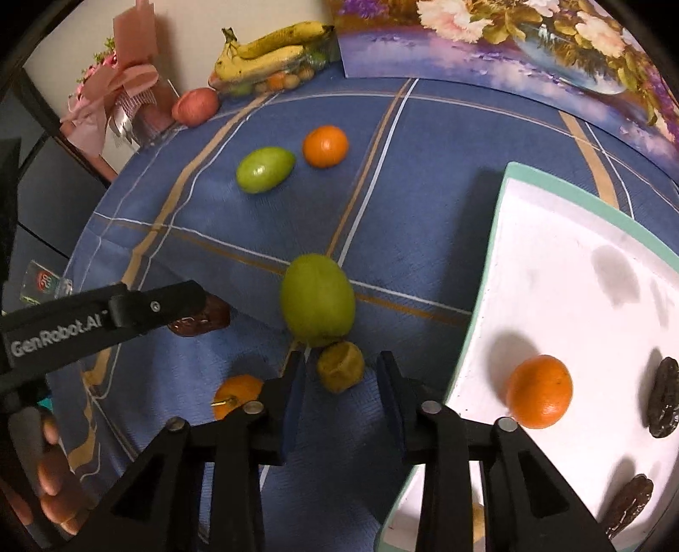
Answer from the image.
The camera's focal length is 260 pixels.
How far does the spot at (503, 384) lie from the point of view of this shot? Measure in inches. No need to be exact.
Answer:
About 4 inches.
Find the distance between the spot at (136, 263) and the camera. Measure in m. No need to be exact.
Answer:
It's roughly 0.23 metres from the lens.
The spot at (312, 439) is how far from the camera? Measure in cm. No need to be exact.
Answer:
13 centimetres from the camera.
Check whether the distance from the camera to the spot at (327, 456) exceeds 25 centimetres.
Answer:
no
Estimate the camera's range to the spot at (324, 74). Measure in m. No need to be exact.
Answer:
Around 0.30 metres.
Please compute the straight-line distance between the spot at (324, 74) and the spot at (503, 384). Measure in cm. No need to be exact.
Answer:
Roughly 44 centimetres.
